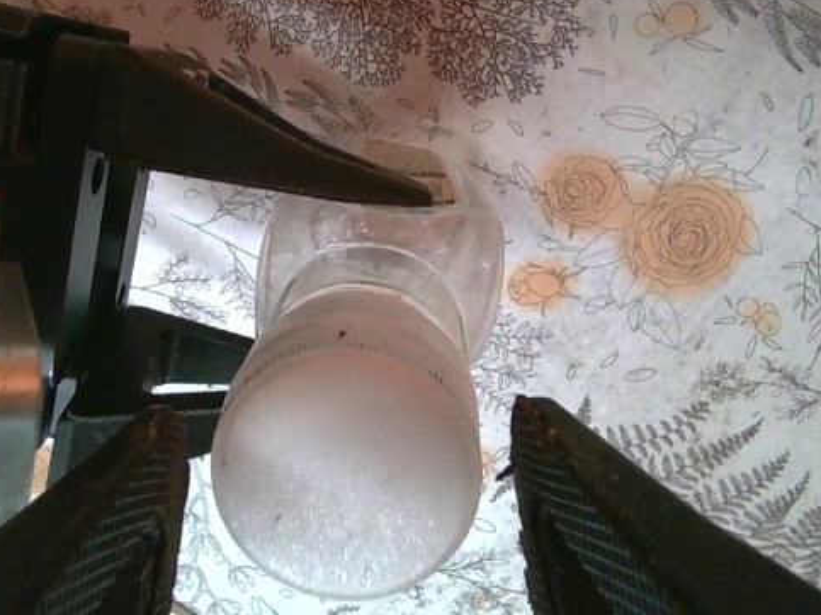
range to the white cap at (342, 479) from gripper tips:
0.6 centimetres
